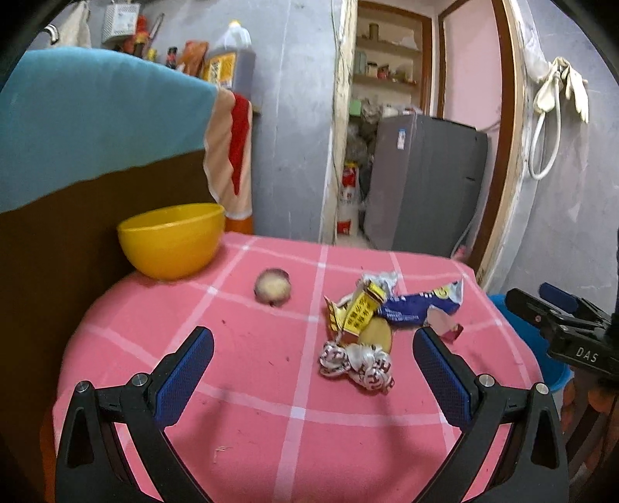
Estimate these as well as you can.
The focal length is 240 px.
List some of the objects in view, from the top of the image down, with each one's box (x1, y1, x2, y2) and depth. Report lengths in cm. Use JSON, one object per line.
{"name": "gray refrigerator", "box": [364, 113, 488, 257], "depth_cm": 97.5}
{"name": "yellow bowl", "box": [117, 203, 225, 281], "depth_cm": 20.2}
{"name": "beige round object", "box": [254, 269, 291, 306], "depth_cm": 23.1}
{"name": "dark blue wrapper", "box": [376, 279, 463, 325], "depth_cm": 22.6}
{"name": "yellow snack wrapper", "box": [342, 280, 387, 338], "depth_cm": 19.1}
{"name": "yellow snack wrapper", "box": [324, 296, 346, 335], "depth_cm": 21.0}
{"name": "beige round object", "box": [357, 317, 393, 353], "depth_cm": 19.2}
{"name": "brown white hair scrunchie", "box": [319, 341, 394, 394], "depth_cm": 14.3}

